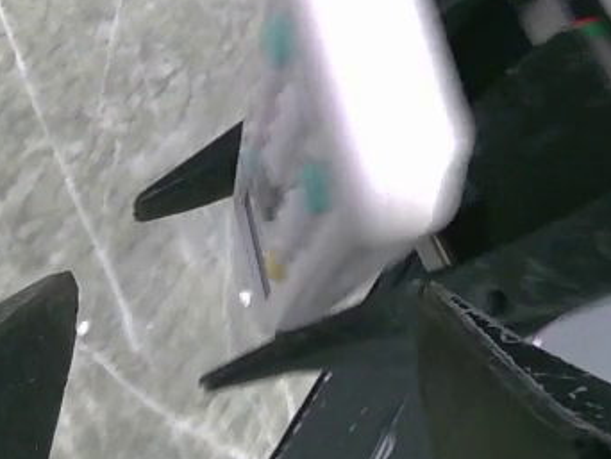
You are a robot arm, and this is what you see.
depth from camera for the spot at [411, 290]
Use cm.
18.1 centimeters

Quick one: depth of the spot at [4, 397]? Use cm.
10.8 centimeters

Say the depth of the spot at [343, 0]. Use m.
0.104 meters

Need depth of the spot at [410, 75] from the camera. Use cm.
10.5 centimeters

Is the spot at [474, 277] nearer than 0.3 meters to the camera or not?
Yes

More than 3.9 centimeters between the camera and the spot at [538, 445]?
Yes

